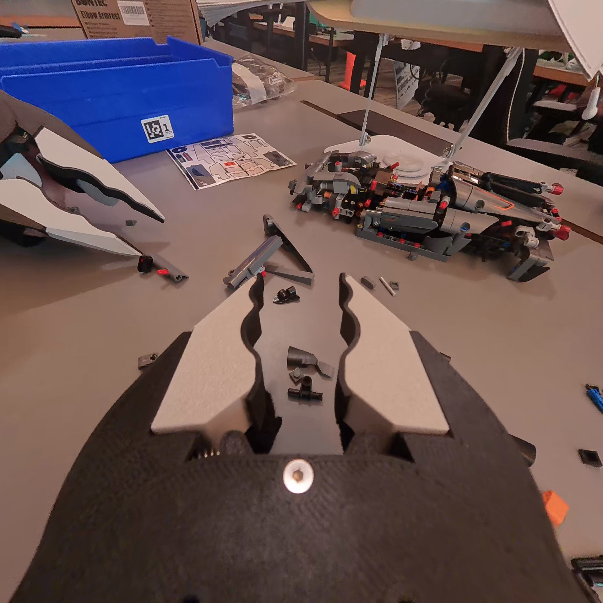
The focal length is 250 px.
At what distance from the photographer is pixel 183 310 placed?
0.708ft

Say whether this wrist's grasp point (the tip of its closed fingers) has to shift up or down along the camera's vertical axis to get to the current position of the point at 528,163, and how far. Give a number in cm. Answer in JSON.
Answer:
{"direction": "up", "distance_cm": 22.4}

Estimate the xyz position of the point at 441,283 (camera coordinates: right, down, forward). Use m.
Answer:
(0.138, -0.018, 0.250)

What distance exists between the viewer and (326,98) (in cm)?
63.0

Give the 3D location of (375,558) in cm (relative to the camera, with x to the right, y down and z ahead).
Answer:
(1.2, 4.1, 4.0)

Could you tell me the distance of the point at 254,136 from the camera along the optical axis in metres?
0.458

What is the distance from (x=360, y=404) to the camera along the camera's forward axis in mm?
68

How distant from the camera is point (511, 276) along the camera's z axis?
0.830 feet

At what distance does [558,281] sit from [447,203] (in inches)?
5.58

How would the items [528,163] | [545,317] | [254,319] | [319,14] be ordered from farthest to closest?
[528,163]
[319,14]
[545,317]
[254,319]

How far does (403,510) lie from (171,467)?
0.154ft

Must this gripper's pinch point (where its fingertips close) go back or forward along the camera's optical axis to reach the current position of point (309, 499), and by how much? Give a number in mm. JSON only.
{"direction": "back", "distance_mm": 106}

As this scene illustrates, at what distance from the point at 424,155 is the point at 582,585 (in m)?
0.497

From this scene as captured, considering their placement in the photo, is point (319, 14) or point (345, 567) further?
point (319, 14)

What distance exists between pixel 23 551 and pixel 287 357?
0.534ft

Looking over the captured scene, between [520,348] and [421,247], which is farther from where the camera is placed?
[421,247]

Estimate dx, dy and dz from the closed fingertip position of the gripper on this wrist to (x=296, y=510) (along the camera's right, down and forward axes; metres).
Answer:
(-0.001, 0.052, -0.107)

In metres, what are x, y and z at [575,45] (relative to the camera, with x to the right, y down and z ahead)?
(0.227, -0.212, 0.209)

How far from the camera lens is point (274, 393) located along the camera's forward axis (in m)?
0.176

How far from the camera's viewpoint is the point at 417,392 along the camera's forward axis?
7.1 centimetres

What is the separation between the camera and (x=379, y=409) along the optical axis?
66mm

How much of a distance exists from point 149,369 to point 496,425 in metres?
0.096

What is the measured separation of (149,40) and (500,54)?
1.010 metres

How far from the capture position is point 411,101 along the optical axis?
2.500m

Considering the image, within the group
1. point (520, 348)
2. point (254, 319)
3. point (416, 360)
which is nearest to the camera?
point (416, 360)

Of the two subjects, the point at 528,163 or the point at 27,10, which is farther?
the point at 27,10

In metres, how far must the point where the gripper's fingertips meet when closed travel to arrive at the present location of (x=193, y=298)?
0.121
